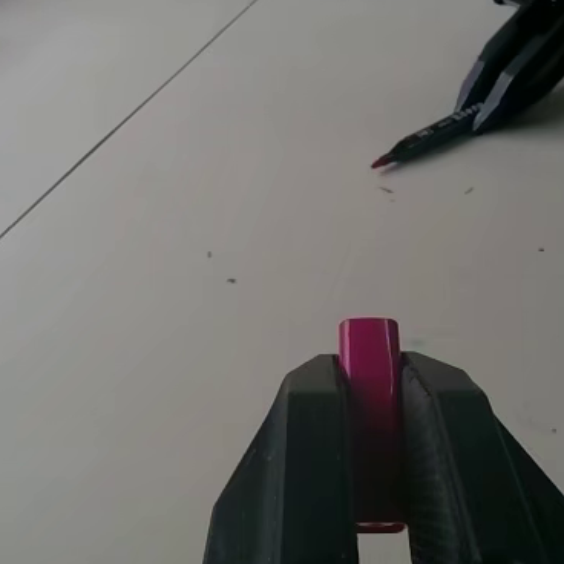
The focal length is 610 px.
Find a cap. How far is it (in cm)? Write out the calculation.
Pixel: (371, 360)
Edge pixels: (367, 318), (380, 531)
Apparent size = √((380 − 367)² + (531 − 318)²) = 213 px
Actual size ≈ 3.3 cm
Distance = focal length × actual size ÷ apparent size = 610 × 3.3 ÷ 213 = 9.5 cm
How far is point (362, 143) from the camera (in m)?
0.308
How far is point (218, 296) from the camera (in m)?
0.243
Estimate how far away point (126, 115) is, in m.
0.360
